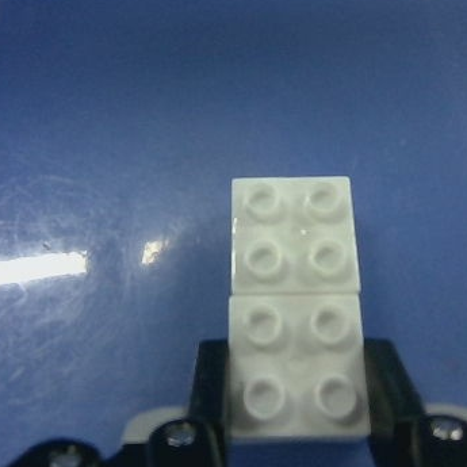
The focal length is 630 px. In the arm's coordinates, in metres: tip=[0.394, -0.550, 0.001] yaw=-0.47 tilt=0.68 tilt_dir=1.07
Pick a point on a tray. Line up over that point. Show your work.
Tray: pixel (108, 34)
Where the gripper would land: (296, 381)
Error right in the image ≈ -0.058 m
Error up in the image ≈ 0.115 m
Image right, in the arm's axes = (cos(yaw), sin(yaw)) = (cos(-0.47), sin(-0.47)) = (0.892, -0.453)
Image up, in the arm's axes = (-sin(yaw), cos(yaw)) = (0.453, 0.892)
Move = error right × image right + error up × image up = -0.058 × (0.892, -0.453) + 0.115 × (0.453, 0.892) = (0.000, 0.129) m
Goal = tip + move = (0.394, -0.550) + (0.000, 0.129) = (0.394, -0.421) m
Distance to move = √(0.000² + 0.129²) = 0.129 m
Lined up before the move (within 0.02 m)? 0.129 ≥ 0.02, so no
